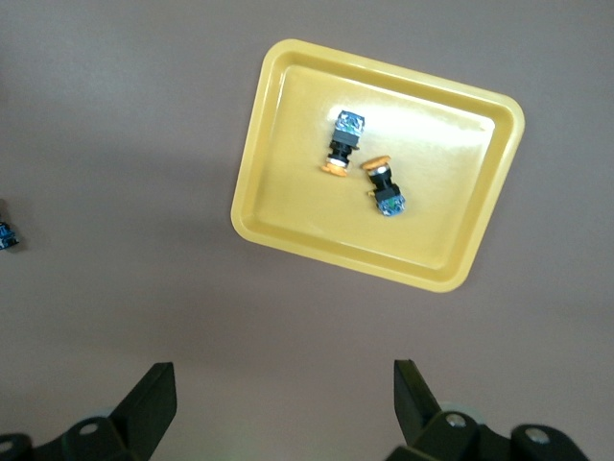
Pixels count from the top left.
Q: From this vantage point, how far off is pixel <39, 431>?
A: 26 inches.
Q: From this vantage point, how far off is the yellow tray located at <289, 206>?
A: 21 inches.
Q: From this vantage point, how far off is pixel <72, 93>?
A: 20 inches.
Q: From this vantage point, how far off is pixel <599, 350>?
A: 21 inches.
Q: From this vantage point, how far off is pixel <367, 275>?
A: 21 inches.
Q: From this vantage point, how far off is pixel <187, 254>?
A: 22 inches.
